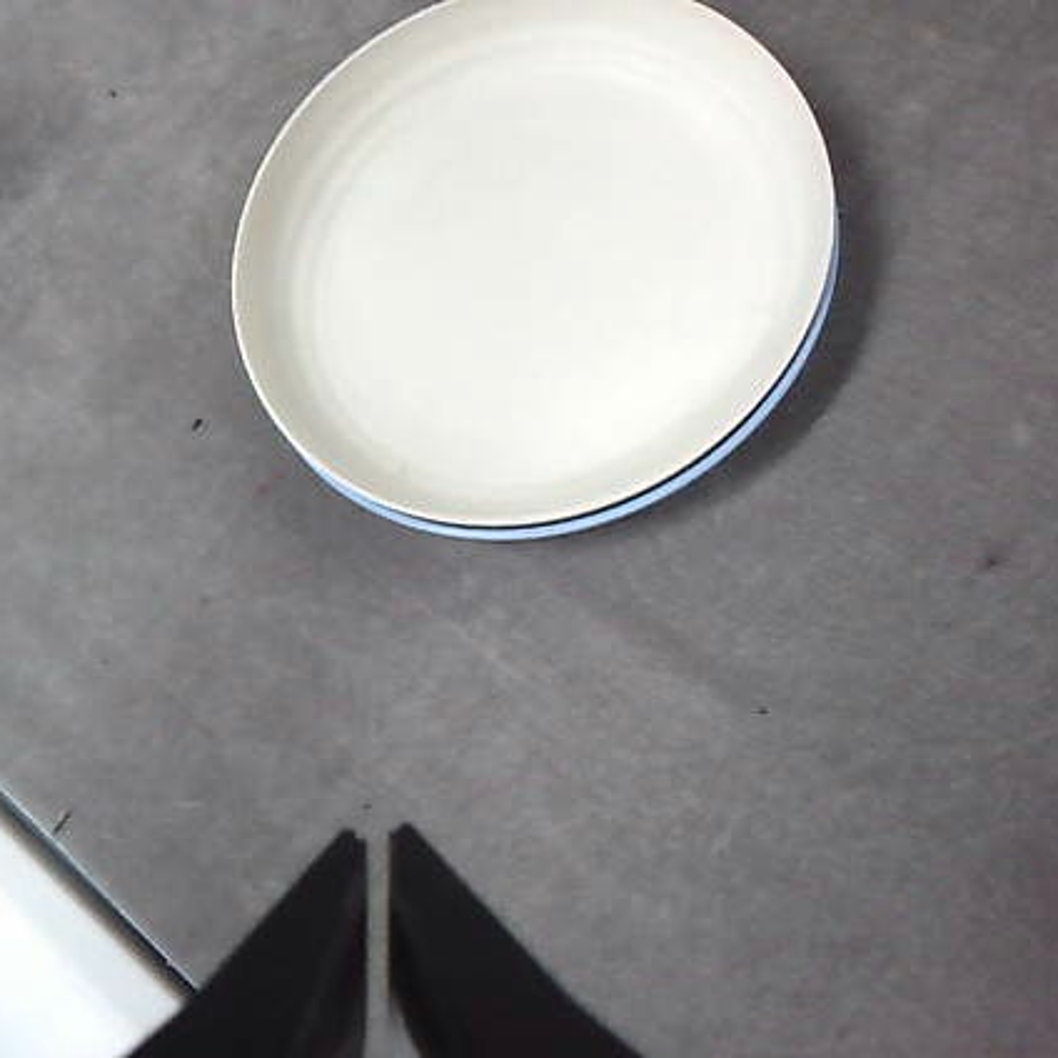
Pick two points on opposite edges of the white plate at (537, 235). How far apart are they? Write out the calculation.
Real size ≈ 20.7 cm
Edges: (235, 264), (829, 264)
Apparent size = 829 - 235 = 594 px
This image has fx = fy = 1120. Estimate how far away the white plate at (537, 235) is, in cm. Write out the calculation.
Distance from the camera = focal length × real size / apparent size = 1120 × 20.7 / 594 = 39.0 cm
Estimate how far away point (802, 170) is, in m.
0.362
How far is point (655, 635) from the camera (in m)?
0.355
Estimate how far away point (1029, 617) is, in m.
0.322
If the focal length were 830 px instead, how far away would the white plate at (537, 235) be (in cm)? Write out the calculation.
Distance from the camera = focal length × real size / apparent size = 830 × 20.7 / 594 = 28.9 cm
